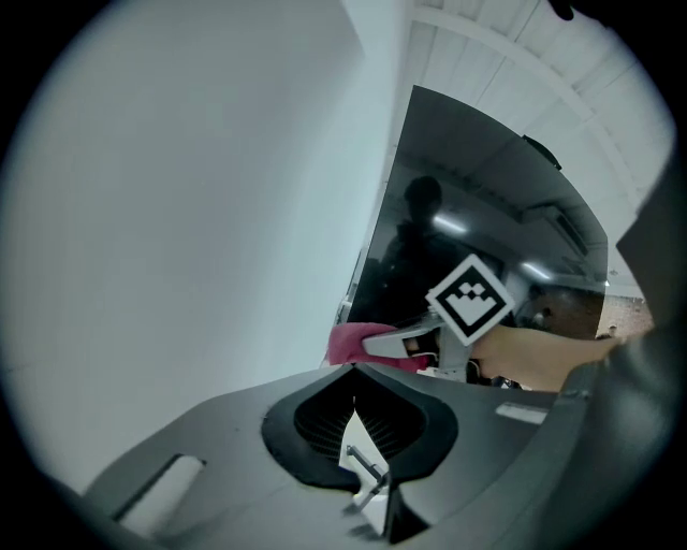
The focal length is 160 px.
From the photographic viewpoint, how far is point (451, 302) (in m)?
0.144

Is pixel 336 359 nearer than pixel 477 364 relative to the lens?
No

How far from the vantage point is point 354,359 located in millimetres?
223

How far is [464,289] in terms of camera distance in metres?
0.139

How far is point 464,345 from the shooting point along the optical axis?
0.139m

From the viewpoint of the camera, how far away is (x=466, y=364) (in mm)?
138

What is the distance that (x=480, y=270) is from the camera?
13.1 cm

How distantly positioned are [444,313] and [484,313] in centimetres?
3.9

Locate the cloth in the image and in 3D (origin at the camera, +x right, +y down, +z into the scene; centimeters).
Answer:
(354, 345), at (1.1, 10.3, 23.2)

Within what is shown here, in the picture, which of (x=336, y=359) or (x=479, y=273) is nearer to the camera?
(x=479, y=273)

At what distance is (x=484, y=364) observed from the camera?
0.139 metres

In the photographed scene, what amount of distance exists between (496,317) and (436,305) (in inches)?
2.34

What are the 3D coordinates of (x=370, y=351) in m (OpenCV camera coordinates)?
(0.033, 0.107, 0.216)

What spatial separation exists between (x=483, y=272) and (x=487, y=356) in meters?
0.096

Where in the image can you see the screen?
(472, 227)

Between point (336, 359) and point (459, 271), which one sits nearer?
point (459, 271)

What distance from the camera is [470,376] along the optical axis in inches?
5.83

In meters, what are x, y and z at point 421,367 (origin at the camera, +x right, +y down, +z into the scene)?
(0.097, 0.120, 0.186)
